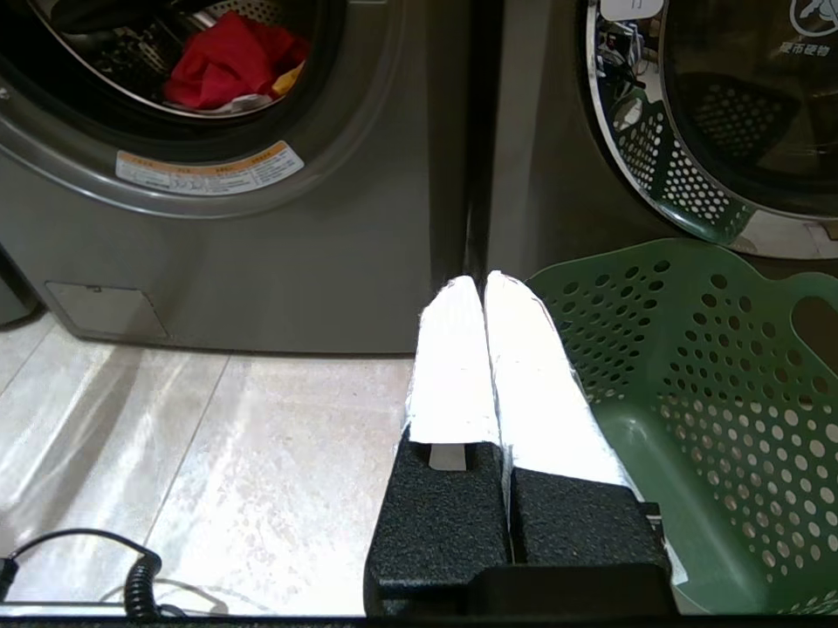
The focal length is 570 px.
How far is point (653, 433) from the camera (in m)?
0.802
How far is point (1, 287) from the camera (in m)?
0.902
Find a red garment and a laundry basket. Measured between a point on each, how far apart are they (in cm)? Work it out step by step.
Red garment: pixel (236, 55), depth ≈ 70.3 cm
Laundry basket: pixel (811, 495), depth ≈ 58.5 cm
Offset across the image ≈ 82.3 cm
Depth offset = 70.3 - 58.5 = 11.8 cm
Distance = √(offset across the image² + depth offset²) = √(82.3² + 11.8²) = 83.1 cm
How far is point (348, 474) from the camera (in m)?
0.781
